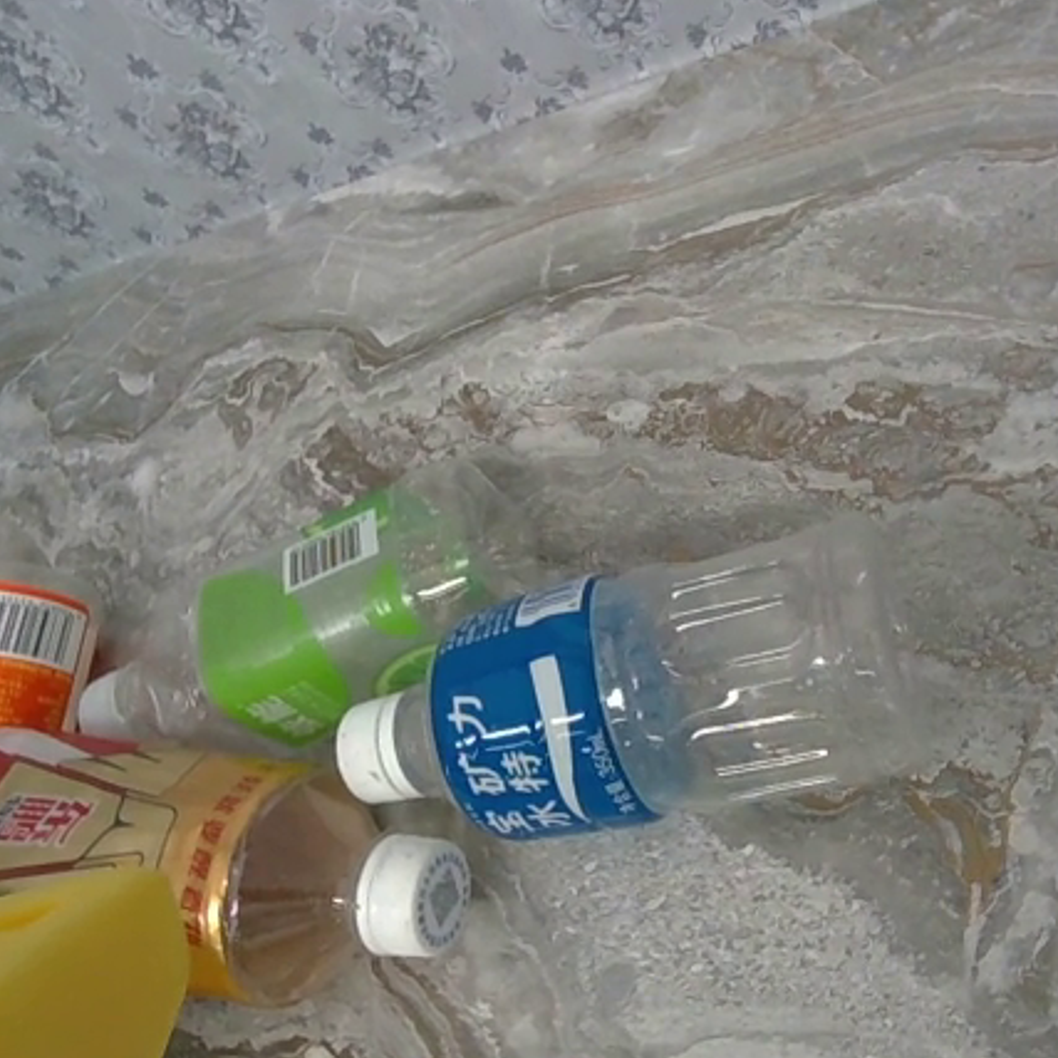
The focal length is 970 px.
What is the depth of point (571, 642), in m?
0.24
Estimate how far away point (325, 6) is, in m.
0.45
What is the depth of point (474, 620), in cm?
25.7
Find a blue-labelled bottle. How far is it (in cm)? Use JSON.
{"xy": [590, 702], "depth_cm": 23.1}
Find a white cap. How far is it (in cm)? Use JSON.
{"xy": [415, 880], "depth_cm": 24.5}
